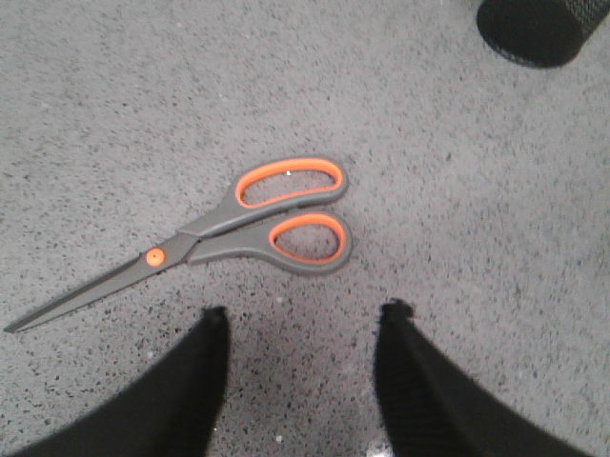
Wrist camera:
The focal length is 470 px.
I want to know how far the point at (368, 266) is from the point at (527, 79). In centimetres, please. Leave out the unit. 19.2
how much further is the point at (191, 65) than the point at (186, 442) from the cam
In centimetres, please. Leave out the unit. 25.1
Range to the point at (156, 72), in centimetres? Leave out the unit. 32.0
